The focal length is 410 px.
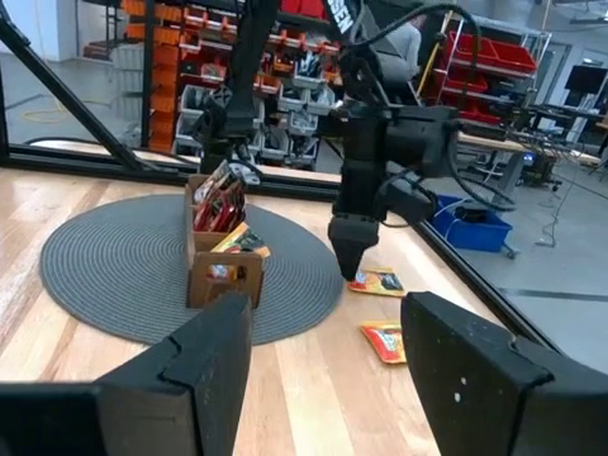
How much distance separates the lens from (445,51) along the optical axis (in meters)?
3.504

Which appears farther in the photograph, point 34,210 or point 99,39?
point 99,39

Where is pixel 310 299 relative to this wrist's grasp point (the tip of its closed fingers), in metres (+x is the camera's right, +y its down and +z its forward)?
(0.001, 0.066, 0.375)

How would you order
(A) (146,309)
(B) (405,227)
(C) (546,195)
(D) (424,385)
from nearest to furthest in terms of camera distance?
1. (D) (424,385)
2. (A) (146,309)
3. (B) (405,227)
4. (C) (546,195)

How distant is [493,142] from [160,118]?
1.901 meters

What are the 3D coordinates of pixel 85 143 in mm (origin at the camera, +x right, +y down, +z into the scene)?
(-423, -163, 771)

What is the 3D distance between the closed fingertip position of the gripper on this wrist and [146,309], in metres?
0.346

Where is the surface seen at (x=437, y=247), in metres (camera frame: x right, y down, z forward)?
(0.218, 0.032, 0.679)

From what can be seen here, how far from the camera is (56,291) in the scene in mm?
400

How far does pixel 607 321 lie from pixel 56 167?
2.541 m

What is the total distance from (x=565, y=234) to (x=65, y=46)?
5147 millimetres

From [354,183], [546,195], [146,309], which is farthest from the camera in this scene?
[546,195]

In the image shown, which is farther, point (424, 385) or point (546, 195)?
point (546, 195)

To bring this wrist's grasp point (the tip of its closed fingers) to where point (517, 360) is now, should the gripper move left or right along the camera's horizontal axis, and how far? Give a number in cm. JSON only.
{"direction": "right", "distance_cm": 2.8}

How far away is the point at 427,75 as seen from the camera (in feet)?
11.453

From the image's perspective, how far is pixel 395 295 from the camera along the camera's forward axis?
52.9cm

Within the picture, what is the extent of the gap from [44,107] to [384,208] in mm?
3635

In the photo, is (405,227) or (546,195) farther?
(546,195)

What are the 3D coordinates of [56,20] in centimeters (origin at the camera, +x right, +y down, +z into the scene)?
(-263.1, -219.9, 418.9)

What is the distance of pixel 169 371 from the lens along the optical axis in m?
0.060

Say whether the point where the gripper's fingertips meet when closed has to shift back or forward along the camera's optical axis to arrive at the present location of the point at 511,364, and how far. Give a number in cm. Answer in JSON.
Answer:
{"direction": "back", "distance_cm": 4.4}

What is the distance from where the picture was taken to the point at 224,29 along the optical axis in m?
2.041

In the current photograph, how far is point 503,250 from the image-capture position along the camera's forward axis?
2.683 meters

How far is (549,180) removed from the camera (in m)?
4.421

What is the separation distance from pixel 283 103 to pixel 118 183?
4.994 ft

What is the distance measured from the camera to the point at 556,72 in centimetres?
435.5

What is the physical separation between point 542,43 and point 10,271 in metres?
4.998
